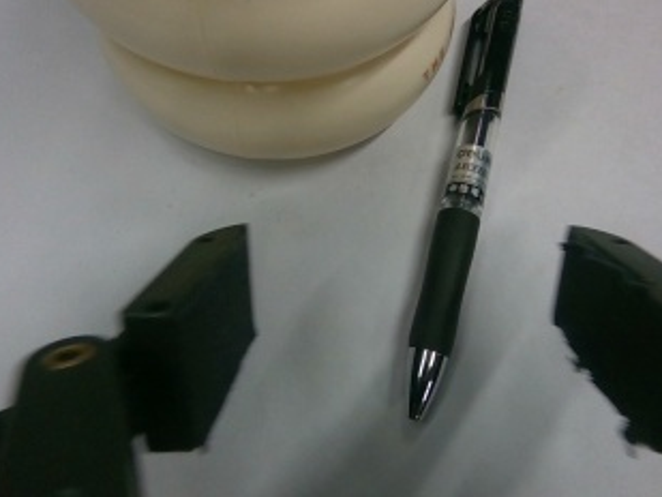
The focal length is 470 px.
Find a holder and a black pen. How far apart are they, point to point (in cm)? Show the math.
Holder: at (275, 56), depth ≈ 9.3 cm
Black pen: at (459, 198), depth ≈ 12.7 cm
Offset in the image plane ≈ 5.1 cm
Depth offset = 12.7 − 9.3 = 3.4 cm
Straight-line distance = √(offset in the image plane² + depth offset²) = √(5.1² + 3.4²) = 6.1 cm
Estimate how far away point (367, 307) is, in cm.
12.5
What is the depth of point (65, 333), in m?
0.119
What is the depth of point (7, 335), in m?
0.118
